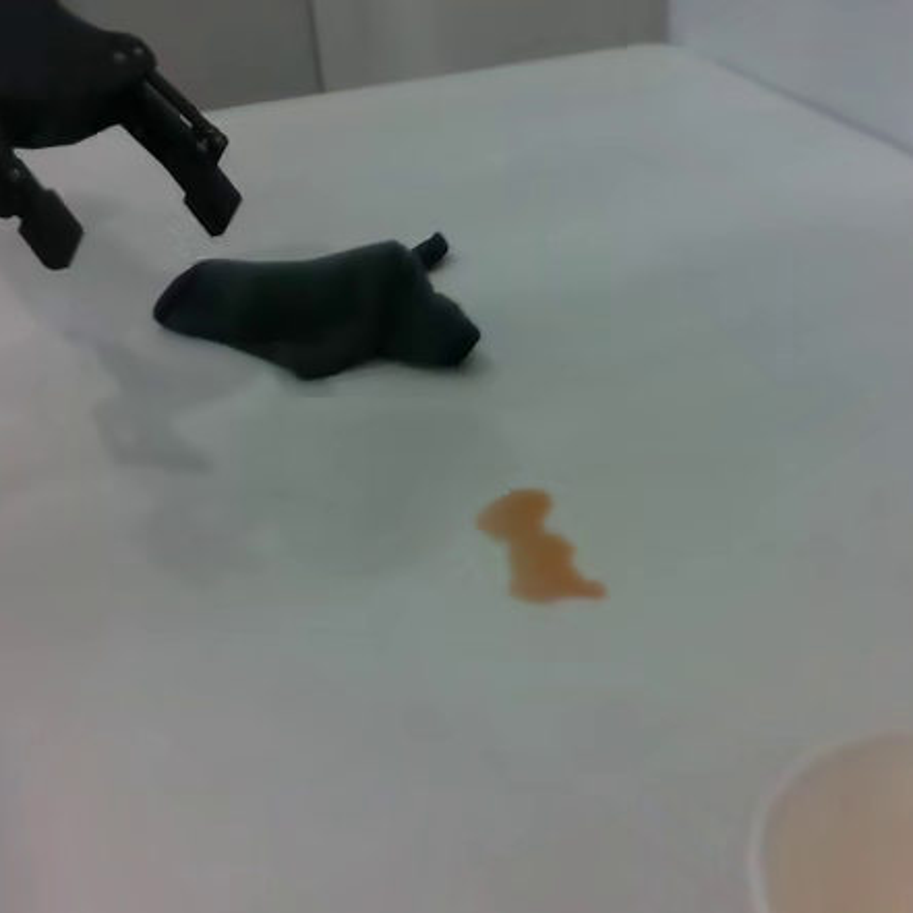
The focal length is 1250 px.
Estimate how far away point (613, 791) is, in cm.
32.5
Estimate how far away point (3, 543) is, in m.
0.423
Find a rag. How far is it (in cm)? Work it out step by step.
Position in the image: (324, 309)
Opposite edges: (309, 259), (322, 378)
Size in pixels = √((322 - 309)² + (378 - 259)²) = 120 px
True size ≈ 4.9 cm
Distance = focal length × true size / size in pixels = 1250 × 4.9 / 120 = 51.0 cm
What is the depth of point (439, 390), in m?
0.498
